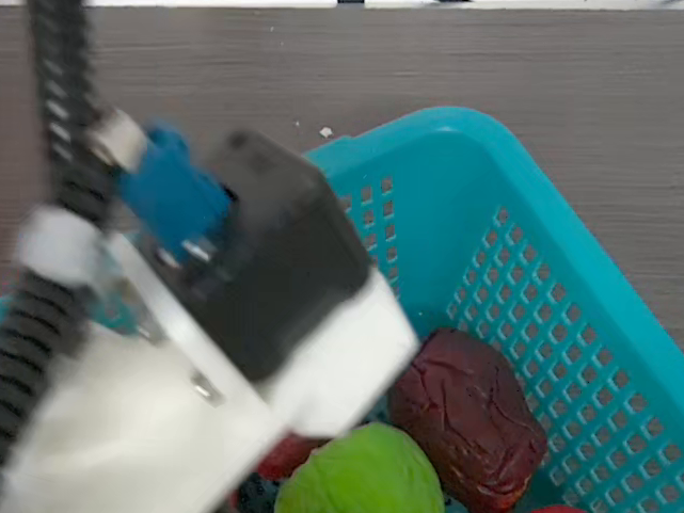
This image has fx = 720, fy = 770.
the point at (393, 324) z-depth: 12.6 centimetres
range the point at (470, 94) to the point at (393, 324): 38.6 centimetres
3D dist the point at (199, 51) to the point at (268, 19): 5.4 centimetres
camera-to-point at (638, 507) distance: 28.5 centimetres
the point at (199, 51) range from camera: 52.3 centimetres
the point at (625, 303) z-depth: 27.8 centimetres
